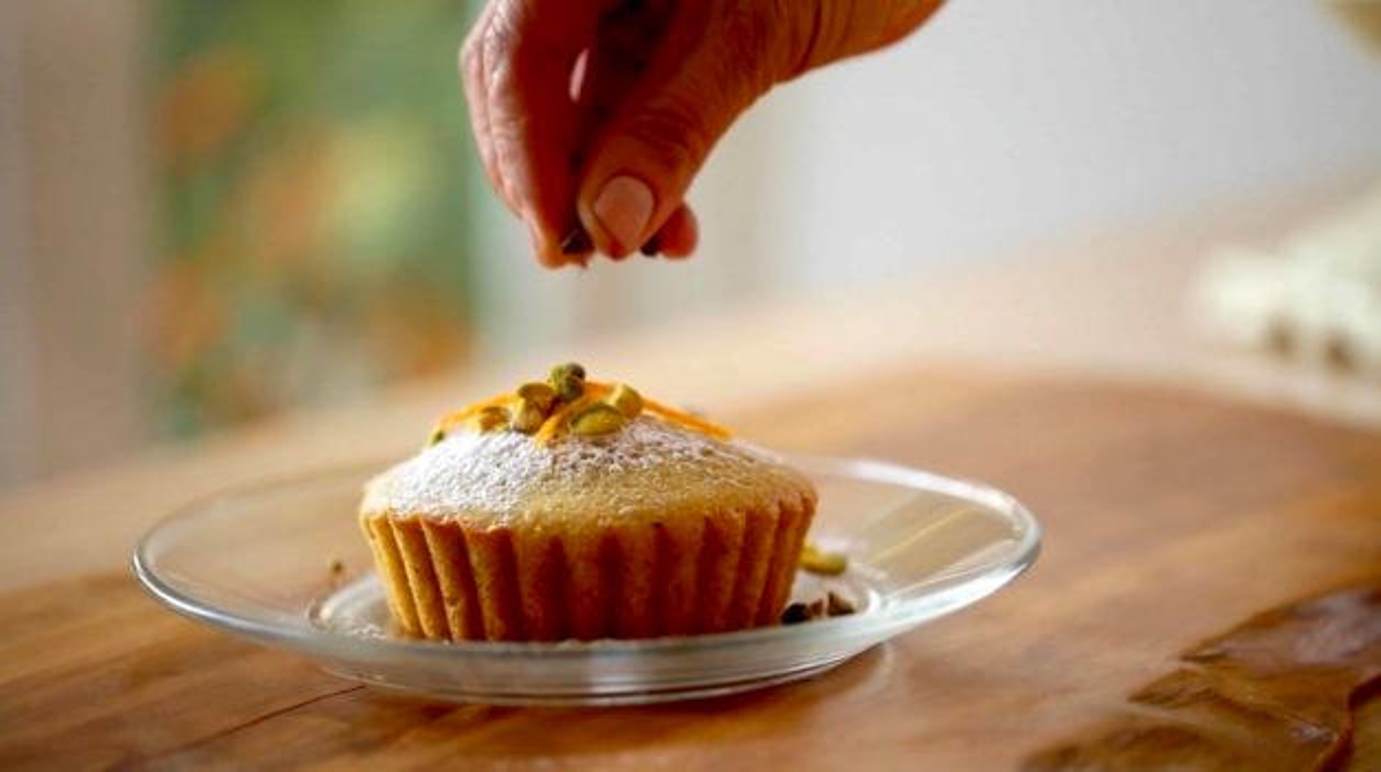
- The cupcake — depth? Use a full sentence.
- The cupcake appears at a camera distance of 59.0 centimeters.
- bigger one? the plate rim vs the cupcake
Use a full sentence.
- When the plate rim is compared to the cupcake, the one with the greater longest dimension is the plate rim.
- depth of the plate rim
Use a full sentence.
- Measured from the camera, the plate rim is 54.8 centimeters away.
